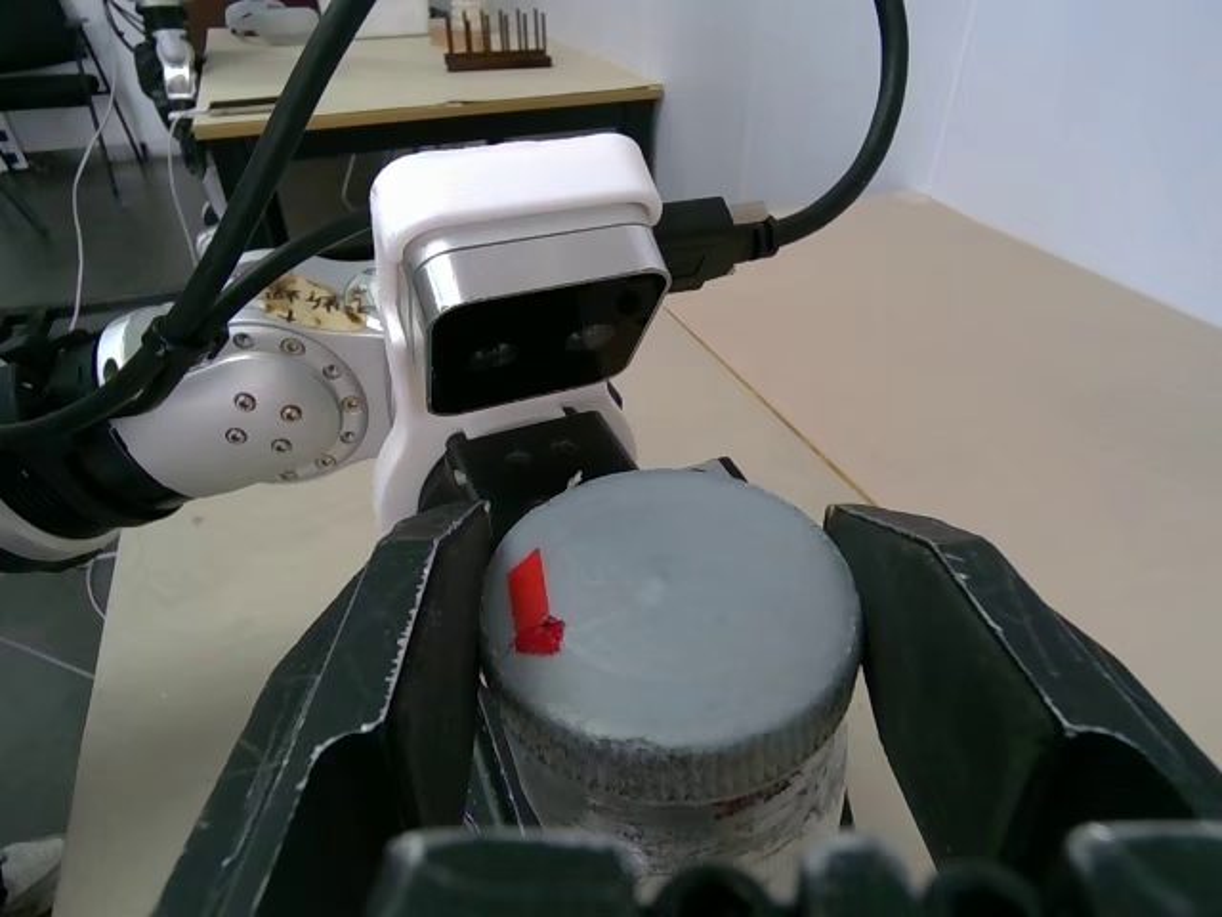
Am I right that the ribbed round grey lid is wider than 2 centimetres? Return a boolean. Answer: True
